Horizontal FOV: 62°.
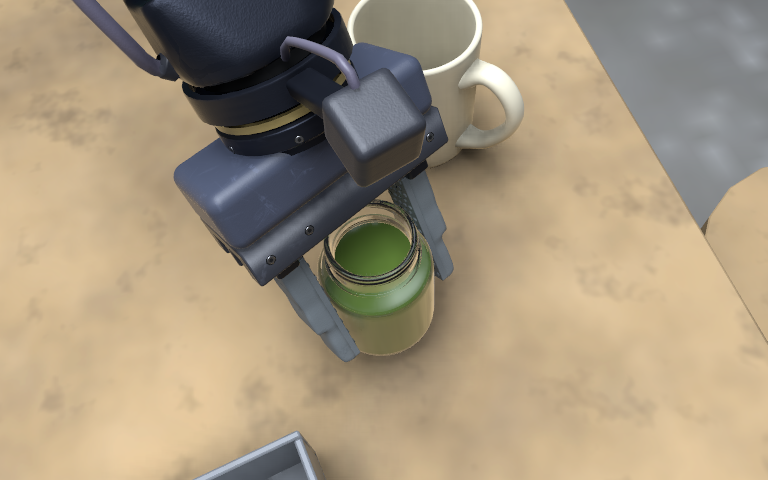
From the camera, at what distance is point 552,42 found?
19.33 inches

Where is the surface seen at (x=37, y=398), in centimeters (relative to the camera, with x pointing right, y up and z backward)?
(-20.5, -9.4, -38.0)

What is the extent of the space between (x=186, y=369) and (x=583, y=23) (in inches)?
55.67

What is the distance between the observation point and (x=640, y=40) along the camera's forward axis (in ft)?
4.870

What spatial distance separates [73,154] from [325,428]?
0.279 m

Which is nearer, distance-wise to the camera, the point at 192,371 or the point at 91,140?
the point at 192,371

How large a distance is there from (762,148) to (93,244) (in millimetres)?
1328

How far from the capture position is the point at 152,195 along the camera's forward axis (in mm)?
447

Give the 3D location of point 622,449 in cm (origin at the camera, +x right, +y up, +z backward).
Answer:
(12.8, -11.2, -34.3)

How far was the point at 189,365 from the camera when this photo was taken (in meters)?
0.384

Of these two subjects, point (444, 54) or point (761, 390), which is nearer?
point (761, 390)

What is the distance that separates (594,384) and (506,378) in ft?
0.160

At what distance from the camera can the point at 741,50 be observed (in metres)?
1.448

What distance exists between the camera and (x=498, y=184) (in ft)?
1.415

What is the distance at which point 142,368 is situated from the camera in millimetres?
385

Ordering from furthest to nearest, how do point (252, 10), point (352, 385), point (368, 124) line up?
point (352, 385) > point (252, 10) > point (368, 124)

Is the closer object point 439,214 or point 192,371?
point 439,214

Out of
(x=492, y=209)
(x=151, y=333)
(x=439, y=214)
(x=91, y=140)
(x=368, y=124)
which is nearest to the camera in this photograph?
(x=368, y=124)

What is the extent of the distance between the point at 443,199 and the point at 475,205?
0.022 metres

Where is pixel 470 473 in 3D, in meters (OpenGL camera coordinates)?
(0.046, -0.125, -0.343)

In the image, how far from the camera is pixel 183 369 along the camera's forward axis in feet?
1.255

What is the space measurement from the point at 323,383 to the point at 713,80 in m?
1.359

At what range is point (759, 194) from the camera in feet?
2.425
